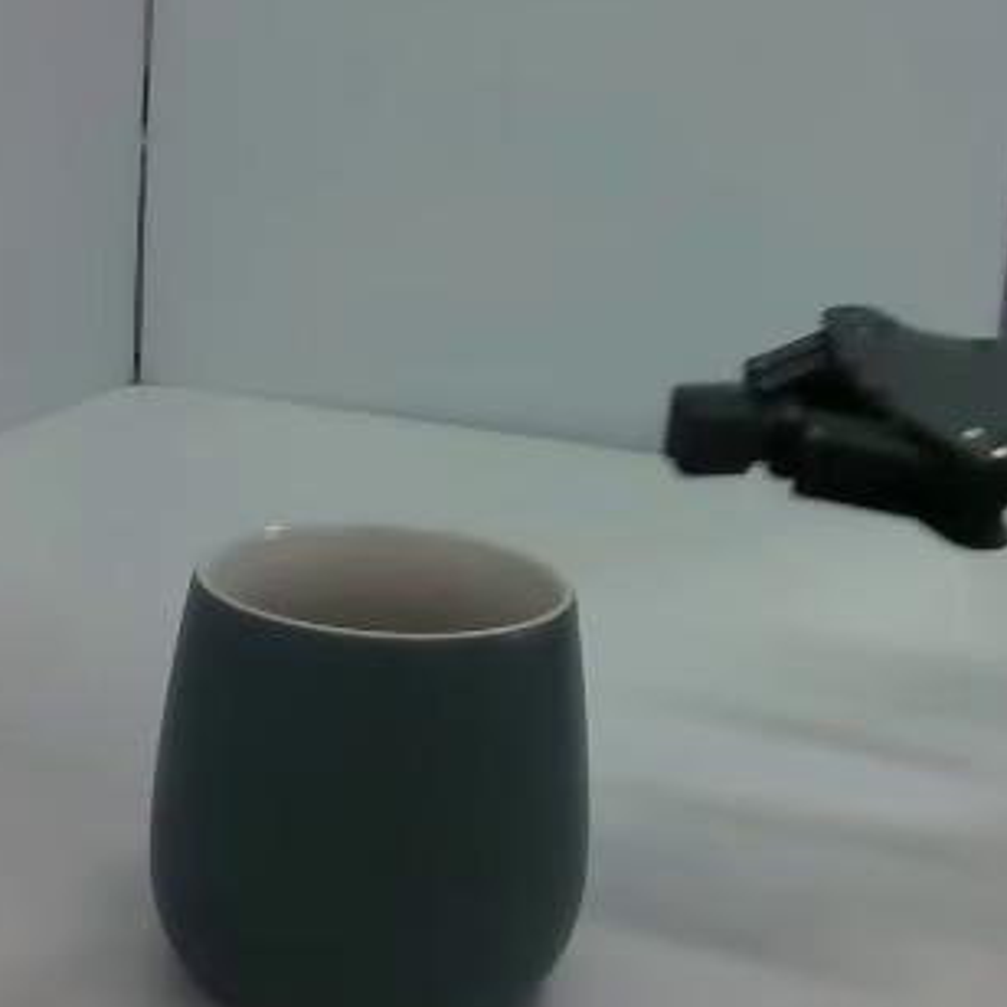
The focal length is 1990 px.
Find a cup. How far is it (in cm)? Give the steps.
Position in the image: (371, 776)
Edges: (155, 784), (586, 784)
Apparent size = 586 - 155 = 431 px
Physical size ≈ 9.1 cm
Depth = focal length × physical size / apparent size = 1990 × 9.1 / 431 = 42.0 cm
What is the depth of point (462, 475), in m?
0.859
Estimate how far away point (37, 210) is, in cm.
87.9
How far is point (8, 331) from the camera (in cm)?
87.3
